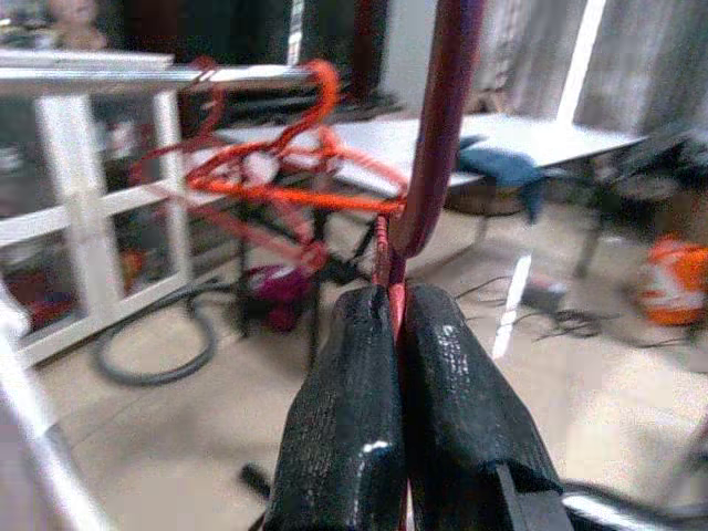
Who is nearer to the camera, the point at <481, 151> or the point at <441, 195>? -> The point at <441, 195>.
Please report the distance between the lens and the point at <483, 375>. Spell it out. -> Seven centimetres.
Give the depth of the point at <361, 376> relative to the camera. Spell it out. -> Seven centimetres.
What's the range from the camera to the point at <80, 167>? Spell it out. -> One hundred fourteen centimetres.
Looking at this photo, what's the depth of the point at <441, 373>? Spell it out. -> Seven centimetres.
